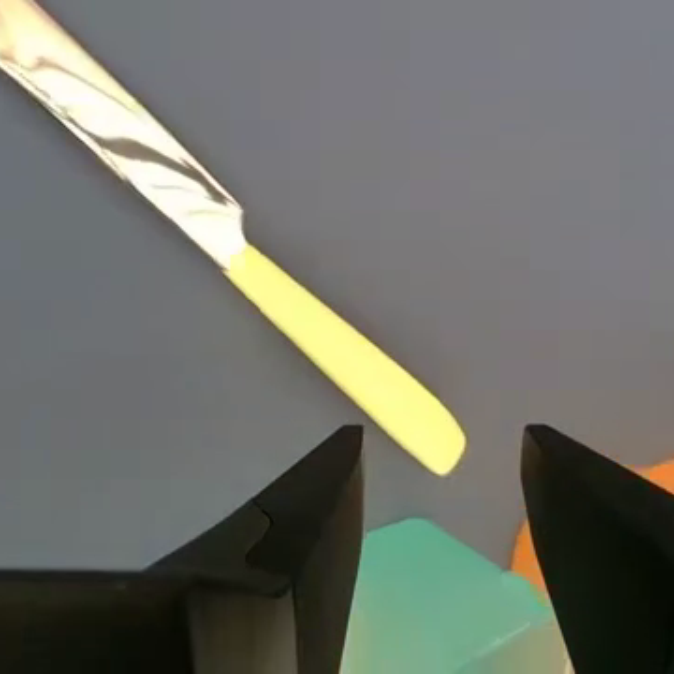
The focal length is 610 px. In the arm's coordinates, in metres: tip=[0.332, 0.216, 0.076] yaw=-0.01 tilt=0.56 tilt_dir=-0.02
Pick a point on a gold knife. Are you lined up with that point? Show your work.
Gold knife: at (8, 29)
Where the gripper would land: (279, 332)
Error right in the picture: about -0.052 m
Error up in the picture: about 0.074 m
Picture right, in the arm's axes = (cos(yaw), sin(yaw)) = (cos(-0.01), sin(-0.01)) = (1.000, -0.010)
Picture up, in the arm's axes = (-sin(yaw), cos(yaw)) = (0.010, 1.000)
Move = error right * picture right + error up * picture up = -0.052 * (1.000, -0.010) + 0.074 * (0.010, 1.000) = (-0.051, 0.075) m
New position = tip + move = (0.332, 0.216) + (-0.051, 0.075) = (0.281, 0.291) m
Distance to move = sqrt((-0.051)^2 + 0.075^2) = 0.091 m
Lined up (within 0.02 m)? 0.091 >= 0.02, so no
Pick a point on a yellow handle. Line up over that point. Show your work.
Yellow handle: at (373, 380)
Where the gripper would land: (279, 332)
Error right in the picture: about 0.027 m
Error up in the picture: about -0.019 m
Picture right, in the arm's axes = (cos(yaw), sin(yaw)) = (cos(-0.01), sin(-0.01)) = (1.000, -0.010)
Picture up, in the arm's axes = (-sin(yaw), cos(yaw)) = (0.010, 1.000)
Move = error right * picture right + error up * picture up = 0.027 * (1.000, -0.010) + (-0.019) * (0.010, 1.000) = (0.027, -0.019) m
New position = tip + move = (0.332, 0.216) + (0.027, -0.019) = (0.359, 0.197) m
Distance to move = sqrt(0.027^2 + (-0.019)^2) = 0.033 m
Lined up already (within 0.02 m)? 0.033 >= 0.02, so no
